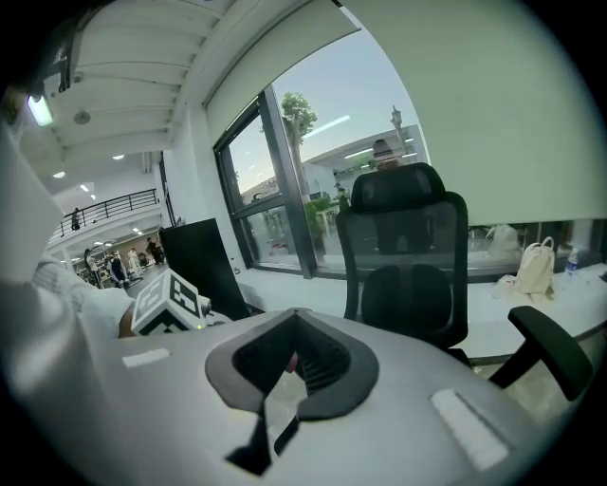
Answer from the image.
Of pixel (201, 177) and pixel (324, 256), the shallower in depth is pixel (324, 256).
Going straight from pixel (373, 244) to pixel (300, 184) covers 758 millimeters.
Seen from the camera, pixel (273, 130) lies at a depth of 916 millimeters.
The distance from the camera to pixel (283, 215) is 1251 millimeters.
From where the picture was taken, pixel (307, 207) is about 1099 millimeters away.
